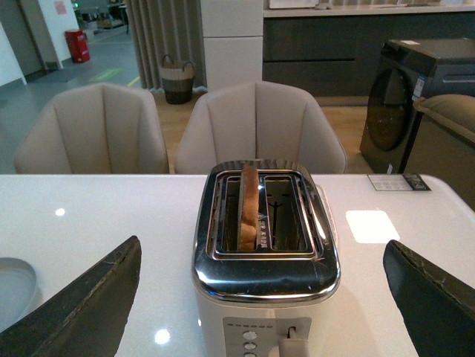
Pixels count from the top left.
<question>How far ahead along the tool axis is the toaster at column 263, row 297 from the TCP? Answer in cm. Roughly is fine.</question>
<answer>~10 centimetres</answer>
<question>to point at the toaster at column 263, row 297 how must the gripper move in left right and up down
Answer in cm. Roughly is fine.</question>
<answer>right: 1 centimetre; down: 15 centimetres</answer>
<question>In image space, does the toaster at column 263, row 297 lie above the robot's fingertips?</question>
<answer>no</answer>
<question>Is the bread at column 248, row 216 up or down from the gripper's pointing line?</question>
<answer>down</answer>
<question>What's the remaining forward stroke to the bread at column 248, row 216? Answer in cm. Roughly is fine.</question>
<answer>~19 centimetres</answer>
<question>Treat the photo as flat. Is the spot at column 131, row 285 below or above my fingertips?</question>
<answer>below</answer>
